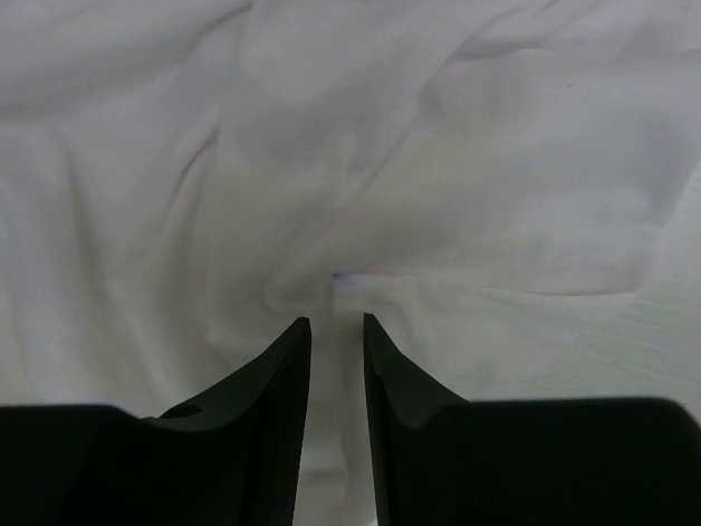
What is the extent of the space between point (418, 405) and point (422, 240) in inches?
3.24

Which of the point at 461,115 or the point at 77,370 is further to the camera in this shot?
the point at 77,370

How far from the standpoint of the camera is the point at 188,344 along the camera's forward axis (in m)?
0.161

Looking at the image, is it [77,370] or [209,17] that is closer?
[209,17]

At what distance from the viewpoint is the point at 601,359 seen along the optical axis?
151 mm

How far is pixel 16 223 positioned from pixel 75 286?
30 mm

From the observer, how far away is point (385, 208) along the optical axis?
148mm

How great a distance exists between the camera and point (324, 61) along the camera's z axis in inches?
5.51

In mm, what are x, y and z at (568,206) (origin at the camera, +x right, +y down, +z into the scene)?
(72, -19, 144)

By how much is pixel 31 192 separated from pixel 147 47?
0.067 meters

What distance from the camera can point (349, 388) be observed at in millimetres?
159

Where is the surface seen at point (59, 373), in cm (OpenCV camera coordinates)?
(-11.0, 4.2, 16.3)

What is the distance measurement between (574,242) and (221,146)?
0.122 meters

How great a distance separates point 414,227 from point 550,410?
0.391 ft

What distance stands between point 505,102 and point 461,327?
0.251ft

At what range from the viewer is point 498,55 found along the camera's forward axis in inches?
5.48

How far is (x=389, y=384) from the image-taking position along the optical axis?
0.088 m

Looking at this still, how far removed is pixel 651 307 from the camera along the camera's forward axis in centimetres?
14.7

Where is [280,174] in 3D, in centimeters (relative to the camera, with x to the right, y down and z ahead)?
(-2.3, -3.0, 14.8)

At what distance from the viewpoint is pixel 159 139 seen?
0.152 metres
